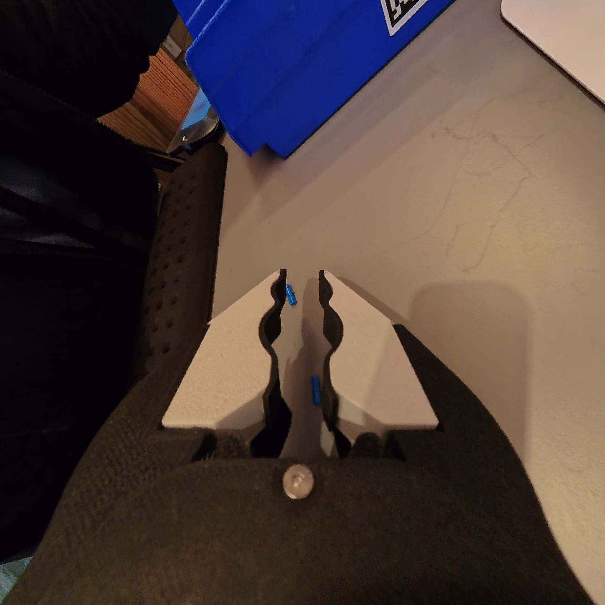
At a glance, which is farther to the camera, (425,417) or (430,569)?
(425,417)

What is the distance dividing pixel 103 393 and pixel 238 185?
235 millimetres

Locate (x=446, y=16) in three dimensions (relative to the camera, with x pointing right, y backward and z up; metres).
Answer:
(0.103, -0.186, 0.204)

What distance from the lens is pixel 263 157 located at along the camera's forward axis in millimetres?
265

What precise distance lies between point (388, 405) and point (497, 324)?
85 mm

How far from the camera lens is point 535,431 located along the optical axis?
0.103 metres

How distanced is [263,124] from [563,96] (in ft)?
0.598

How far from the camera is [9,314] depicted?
0.189m

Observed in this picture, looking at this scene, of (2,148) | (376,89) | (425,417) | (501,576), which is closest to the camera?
(501,576)

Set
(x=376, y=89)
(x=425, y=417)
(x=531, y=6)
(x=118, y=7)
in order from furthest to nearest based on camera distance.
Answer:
(x=118, y=7), (x=376, y=89), (x=531, y=6), (x=425, y=417)

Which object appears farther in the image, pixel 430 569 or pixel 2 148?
pixel 2 148

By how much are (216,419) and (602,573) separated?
0.429 feet

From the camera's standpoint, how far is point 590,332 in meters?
0.102

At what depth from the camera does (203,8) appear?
268 mm

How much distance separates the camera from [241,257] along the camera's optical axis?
0.783 ft

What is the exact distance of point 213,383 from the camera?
2.87 inches

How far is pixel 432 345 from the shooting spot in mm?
132

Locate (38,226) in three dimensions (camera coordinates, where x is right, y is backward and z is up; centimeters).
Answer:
(-22.5, -22.6, 6.5)

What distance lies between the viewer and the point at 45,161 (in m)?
0.246

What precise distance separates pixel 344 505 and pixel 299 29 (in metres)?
0.239

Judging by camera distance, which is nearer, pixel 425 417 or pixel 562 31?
pixel 425 417

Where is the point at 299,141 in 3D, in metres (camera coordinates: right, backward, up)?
(-0.002, -0.230, 0.140)

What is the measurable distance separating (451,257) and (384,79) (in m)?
0.163
